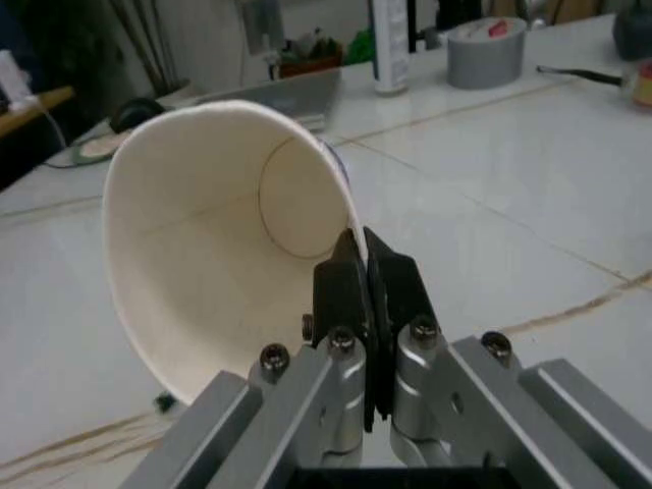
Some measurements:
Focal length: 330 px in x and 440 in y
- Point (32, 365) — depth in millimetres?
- 276 millimetres
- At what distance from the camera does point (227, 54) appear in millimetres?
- 2306 millimetres
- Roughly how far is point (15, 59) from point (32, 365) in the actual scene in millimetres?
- 2030 millimetres
